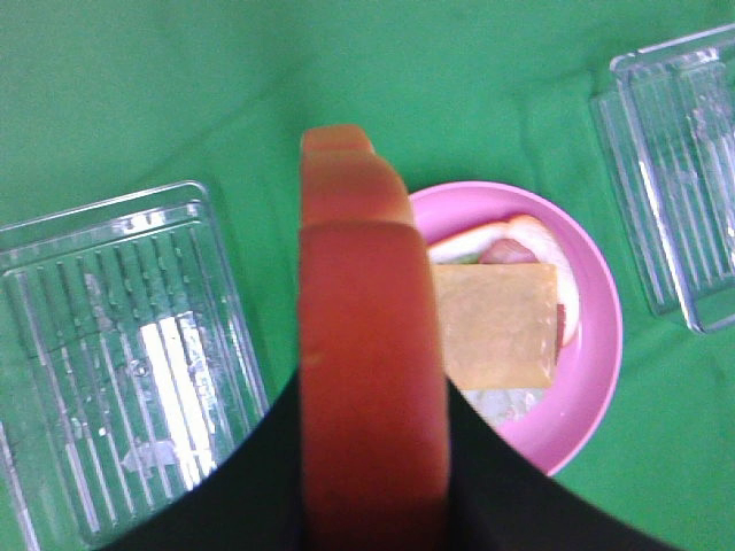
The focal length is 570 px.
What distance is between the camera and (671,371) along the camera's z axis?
42.7 cm

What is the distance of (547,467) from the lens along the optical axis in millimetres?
375

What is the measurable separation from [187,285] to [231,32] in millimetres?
164

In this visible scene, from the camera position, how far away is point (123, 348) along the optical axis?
0.348 meters

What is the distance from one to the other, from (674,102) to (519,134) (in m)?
0.129

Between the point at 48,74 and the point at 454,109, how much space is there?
0.257 metres

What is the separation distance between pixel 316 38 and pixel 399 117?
75 mm

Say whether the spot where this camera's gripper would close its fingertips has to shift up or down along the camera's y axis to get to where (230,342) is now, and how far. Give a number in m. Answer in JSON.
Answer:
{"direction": "down", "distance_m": 0.027}

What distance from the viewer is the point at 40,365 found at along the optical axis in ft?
1.111

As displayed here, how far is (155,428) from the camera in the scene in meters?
0.350

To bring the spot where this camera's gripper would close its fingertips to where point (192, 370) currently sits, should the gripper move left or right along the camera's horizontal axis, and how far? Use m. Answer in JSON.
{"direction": "left", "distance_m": 0.108}

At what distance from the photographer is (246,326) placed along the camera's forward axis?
36.4 cm

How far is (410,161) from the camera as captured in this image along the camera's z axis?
15.30 inches

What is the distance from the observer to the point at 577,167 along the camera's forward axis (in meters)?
0.413

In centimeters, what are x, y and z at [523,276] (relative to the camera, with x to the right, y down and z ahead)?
(10.2, 1.7, 36.8)

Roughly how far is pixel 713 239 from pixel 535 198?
0.555 ft

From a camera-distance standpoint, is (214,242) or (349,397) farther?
(214,242)

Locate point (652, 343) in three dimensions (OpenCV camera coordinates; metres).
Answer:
(0.213, 0.069, 0.424)

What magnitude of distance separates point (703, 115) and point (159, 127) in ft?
1.296

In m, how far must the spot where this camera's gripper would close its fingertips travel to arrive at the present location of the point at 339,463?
0.052

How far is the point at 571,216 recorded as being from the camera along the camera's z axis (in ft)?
1.349

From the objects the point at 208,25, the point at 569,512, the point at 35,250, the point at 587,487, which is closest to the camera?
the point at 569,512

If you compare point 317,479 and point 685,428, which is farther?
point 685,428

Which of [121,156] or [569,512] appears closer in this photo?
[569,512]

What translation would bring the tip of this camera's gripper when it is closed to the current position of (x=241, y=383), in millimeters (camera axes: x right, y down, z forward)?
(-78, 53, 241)

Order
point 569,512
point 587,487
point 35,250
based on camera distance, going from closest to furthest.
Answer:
point 569,512 → point 35,250 → point 587,487

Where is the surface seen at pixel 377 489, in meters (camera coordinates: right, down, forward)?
(0.001, 0.029, 0.069)
